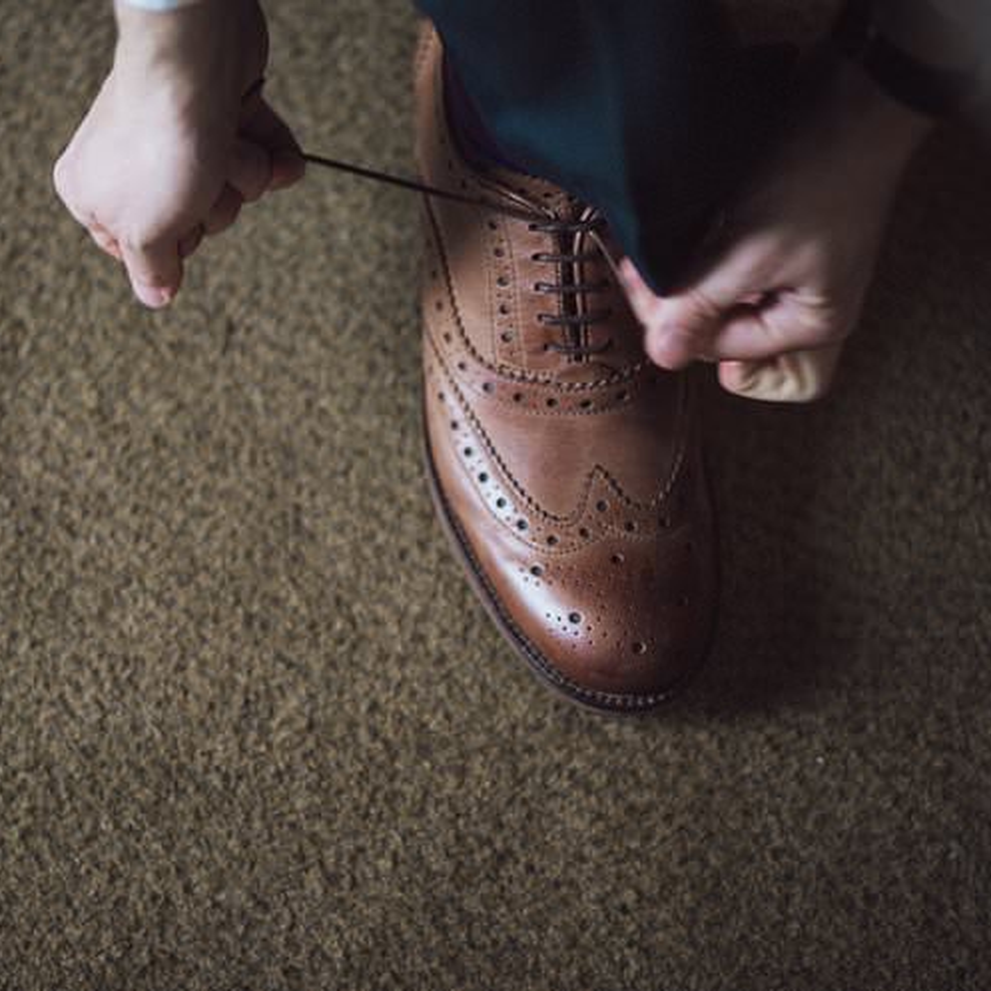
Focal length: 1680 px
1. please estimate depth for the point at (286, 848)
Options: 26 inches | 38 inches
26 inches
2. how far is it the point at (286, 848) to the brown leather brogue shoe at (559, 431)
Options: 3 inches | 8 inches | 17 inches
8 inches
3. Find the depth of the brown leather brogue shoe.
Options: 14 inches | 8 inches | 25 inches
25 inches
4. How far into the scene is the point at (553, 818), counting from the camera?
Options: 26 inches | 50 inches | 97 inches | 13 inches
26 inches
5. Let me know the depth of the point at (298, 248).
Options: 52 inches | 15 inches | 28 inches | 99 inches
28 inches
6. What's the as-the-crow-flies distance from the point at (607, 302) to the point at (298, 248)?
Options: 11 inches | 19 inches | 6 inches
6 inches
